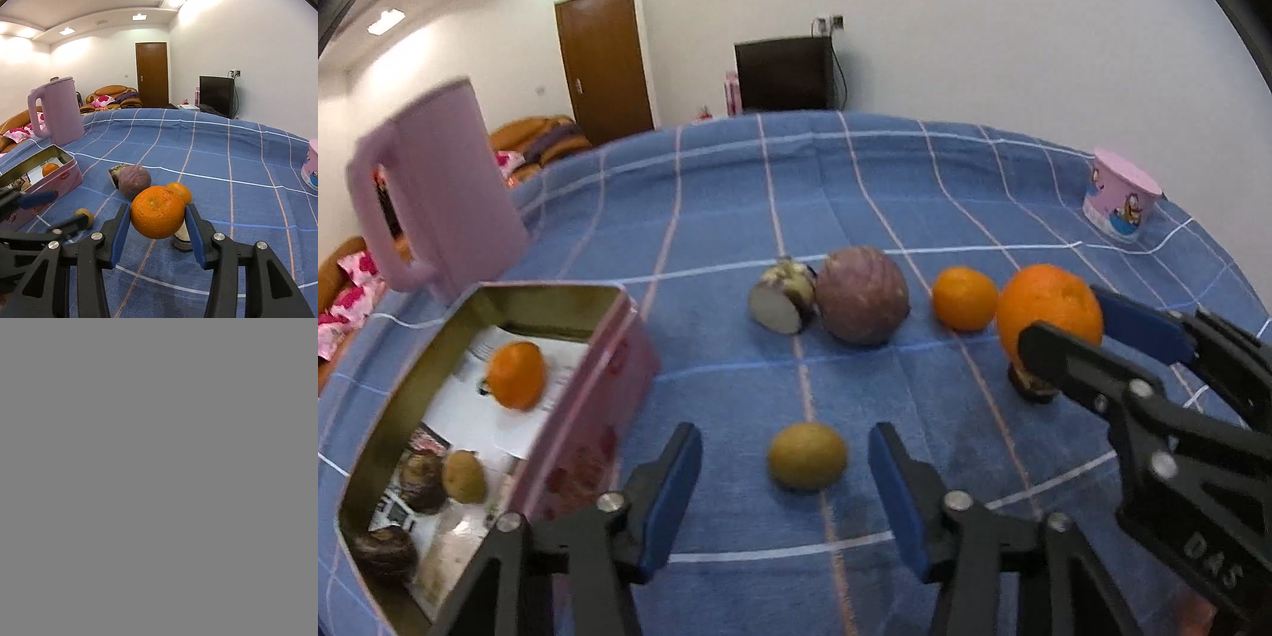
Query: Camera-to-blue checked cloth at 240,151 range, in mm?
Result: 316 mm
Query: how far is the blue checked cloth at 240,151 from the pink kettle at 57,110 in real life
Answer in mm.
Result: 525 mm
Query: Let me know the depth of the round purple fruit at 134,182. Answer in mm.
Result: 189 mm
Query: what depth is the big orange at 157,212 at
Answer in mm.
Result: 105 mm
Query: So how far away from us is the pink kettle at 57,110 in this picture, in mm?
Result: 370 mm
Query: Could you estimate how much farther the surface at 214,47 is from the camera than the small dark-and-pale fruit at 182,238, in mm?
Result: 1420 mm
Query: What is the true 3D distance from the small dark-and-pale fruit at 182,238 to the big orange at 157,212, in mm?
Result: 49 mm
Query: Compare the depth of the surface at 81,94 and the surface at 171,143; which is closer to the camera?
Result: The surface at 171,143
